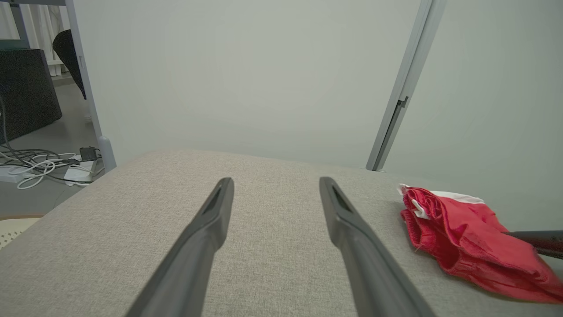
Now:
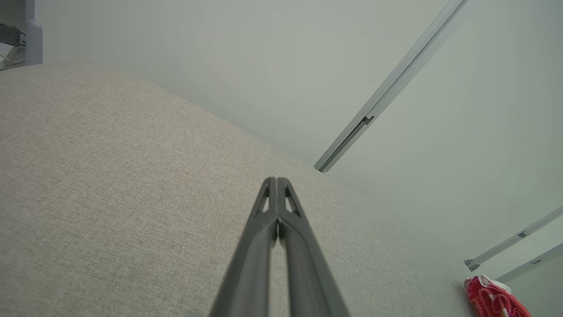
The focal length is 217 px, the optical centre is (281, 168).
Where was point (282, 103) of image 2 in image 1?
[311, 121]
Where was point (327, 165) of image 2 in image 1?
[380, 161]
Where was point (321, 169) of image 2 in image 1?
[374, 168]
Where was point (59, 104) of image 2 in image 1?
[139, 191]
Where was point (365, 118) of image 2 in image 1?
[399, 101]
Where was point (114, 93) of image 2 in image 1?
[175, 168]
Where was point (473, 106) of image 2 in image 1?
[513, 40]
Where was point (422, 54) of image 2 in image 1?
[430, 17]
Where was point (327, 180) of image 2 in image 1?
[383, 176]
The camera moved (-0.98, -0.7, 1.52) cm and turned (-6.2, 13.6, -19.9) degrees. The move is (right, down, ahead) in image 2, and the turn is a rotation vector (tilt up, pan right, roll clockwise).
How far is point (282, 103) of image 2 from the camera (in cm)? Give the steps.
In image 1: (311, 121)
Lens distortion: small
Without the rotation = (311, 121) rotated by (6.2, -13.6, 19.9) degrees = (279, 101)
Disparity in x = 279 - 282 = -3 px, too small to triangulate
Estimated depth ≈ 68.0 cm
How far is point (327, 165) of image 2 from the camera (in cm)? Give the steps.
In image 1: (380, 161)
Lens distortion: small
Without the rotation = (380, 161) rotated by (6.2, -13.6, 19.9) degrees = (325, 162)
Disparity in y = 162 - 165 = -3 px, too small to triangulate
Estimated depth ≈ 81.8 cm
